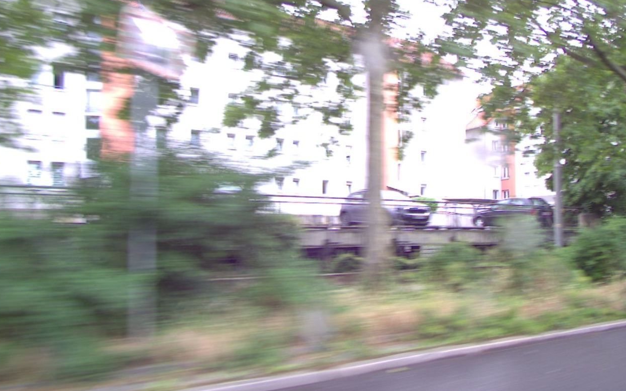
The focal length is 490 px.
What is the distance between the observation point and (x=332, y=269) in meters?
13.1

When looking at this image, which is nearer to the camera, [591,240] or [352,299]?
[352,299]

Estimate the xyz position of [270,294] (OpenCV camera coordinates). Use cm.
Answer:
(-50, 112, 582)

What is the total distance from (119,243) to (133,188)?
0.61m

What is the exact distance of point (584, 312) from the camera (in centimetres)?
712

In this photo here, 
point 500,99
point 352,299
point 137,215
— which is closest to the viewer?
point 137,215

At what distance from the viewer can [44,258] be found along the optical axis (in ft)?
14.9

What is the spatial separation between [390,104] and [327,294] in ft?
22.8

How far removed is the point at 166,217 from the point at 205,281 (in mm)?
1232

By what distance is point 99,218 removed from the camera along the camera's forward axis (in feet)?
16.7

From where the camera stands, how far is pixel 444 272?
7.08 metres

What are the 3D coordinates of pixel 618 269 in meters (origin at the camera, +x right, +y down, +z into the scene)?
(5.69, 1.33, 9.00)

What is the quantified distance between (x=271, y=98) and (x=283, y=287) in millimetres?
6284

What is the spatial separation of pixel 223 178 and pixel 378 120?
118 inches

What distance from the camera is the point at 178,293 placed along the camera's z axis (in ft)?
18.4

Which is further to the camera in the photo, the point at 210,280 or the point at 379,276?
the point at 379,276

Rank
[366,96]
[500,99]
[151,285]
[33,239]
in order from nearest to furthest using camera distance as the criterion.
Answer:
1. [33,239]
2. [151,285]
3. [366,96]
4. [500,99]

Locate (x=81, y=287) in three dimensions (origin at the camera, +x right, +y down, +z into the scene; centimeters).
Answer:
(-187, 72, 403)

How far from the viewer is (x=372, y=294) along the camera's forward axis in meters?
6.94

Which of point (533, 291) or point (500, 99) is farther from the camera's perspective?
point (500, 99)

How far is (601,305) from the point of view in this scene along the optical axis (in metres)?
7.35

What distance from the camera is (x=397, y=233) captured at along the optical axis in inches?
621

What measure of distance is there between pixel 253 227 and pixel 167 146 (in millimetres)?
1815
